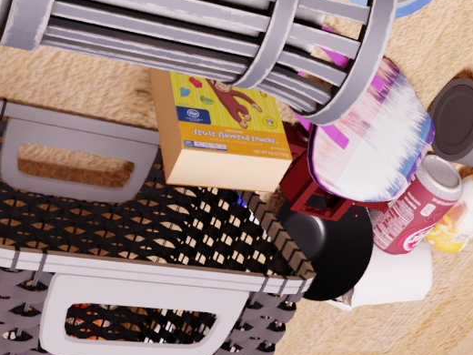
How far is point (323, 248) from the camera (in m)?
0.862
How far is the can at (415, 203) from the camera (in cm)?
90.4
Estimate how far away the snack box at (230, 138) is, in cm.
67.5
